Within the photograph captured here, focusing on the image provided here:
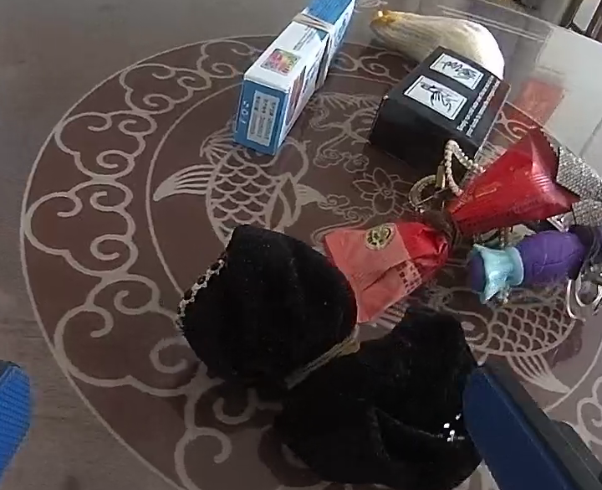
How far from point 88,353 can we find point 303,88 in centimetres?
17.3

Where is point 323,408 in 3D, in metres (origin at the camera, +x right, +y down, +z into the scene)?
(0.007, 0.049, 0.150)

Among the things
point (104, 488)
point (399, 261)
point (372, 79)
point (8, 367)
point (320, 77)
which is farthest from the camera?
point (372, 79)

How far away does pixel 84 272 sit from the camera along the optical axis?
188 mm

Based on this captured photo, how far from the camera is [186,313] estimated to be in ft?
0.536

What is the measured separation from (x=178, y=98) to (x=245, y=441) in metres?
0.188

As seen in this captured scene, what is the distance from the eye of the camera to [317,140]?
27.6 cm

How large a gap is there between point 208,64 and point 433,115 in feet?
0.461

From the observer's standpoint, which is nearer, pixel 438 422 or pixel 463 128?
pixel 438 422

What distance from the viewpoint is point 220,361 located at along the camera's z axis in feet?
0.532

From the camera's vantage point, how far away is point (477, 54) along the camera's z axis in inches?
12.85

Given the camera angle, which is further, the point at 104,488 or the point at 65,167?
the point at 65,167

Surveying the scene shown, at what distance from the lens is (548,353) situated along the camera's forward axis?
0.724 ft

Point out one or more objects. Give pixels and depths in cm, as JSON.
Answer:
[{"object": "blue-and-white carton", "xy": [296, 69], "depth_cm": 24.0}, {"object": "purple toy wand", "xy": [584, 250], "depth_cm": 20.4}, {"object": "black box", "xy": [442, 107], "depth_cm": 26.7}, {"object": "red pouch", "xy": [384, 262], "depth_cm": 20.4}, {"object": "patterned round table", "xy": [108, 174], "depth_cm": 22.3}, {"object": "pale pouch", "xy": [442, 36], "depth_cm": 33.5}]

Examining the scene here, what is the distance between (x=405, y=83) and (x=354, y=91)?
4.9cm

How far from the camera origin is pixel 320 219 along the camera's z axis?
0.238m

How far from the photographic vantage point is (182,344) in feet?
0.592

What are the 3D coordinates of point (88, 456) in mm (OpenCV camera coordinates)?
(-66, 68, 145)
